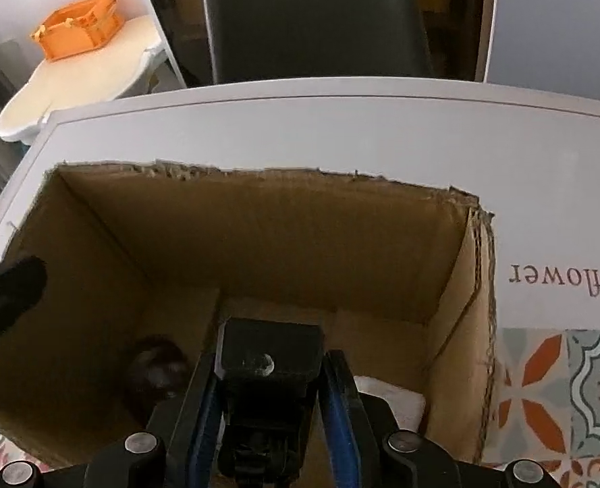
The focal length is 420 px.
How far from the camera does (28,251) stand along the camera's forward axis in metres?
0.20

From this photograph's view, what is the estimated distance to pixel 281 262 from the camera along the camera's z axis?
0.25 meters

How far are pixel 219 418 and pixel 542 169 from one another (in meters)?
0.39

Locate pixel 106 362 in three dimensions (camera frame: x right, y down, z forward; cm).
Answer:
(-14.2, 8.7, 27.5)

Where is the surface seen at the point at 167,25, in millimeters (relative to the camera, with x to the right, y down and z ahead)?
(-361, -615, 1009)

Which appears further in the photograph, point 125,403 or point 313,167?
point 313,167

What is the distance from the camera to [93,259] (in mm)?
256

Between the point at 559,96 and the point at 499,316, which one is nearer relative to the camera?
the point at 499,316

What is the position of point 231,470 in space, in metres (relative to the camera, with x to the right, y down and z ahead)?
(-0.018, 0.062, 0.101)

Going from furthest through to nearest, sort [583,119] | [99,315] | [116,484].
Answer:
1. [583,119]
2. [99,315]
3. [116,484]

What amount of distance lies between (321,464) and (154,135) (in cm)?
39.7

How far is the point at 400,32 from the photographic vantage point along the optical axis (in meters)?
0.66

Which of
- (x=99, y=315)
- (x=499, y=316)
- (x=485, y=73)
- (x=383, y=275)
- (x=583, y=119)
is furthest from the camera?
(x=485, y=73)

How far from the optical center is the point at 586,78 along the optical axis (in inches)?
30.46

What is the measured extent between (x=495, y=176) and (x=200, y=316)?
0.959ft

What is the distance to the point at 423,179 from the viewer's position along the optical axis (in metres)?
0.37

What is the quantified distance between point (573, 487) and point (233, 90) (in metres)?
0.53

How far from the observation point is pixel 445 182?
0.36 m

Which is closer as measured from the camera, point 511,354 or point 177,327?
point 511,354

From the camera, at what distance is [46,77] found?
1.16 m

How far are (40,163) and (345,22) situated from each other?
21.67 inches

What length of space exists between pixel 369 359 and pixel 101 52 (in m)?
1.34

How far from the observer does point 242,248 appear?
0.25 metres
